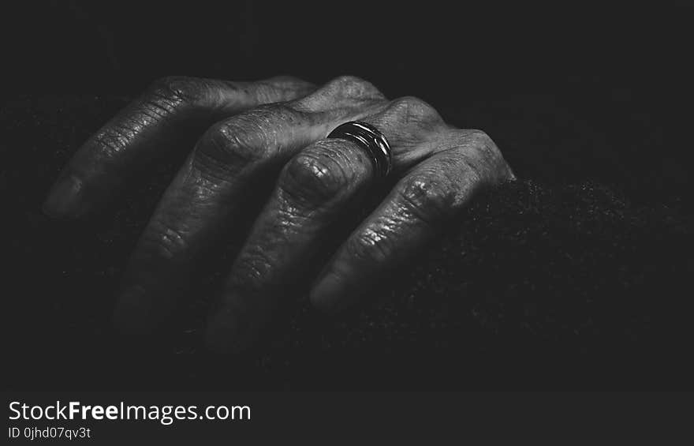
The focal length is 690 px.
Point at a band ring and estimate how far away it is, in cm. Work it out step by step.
Pixel: (367, 143)
Endpoints: (344, 123), (391, 163)
Apparent span = sqrt((391 - 344)^2 + (163 - 123)^2) = 62 px
Physical span: about 1.9 cm
Depth = focal length * physical span / apparent span = 690 * 1.9 / 62 = 21.1 cm
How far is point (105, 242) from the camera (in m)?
0.202
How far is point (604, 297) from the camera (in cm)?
17.8
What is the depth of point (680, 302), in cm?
17.7
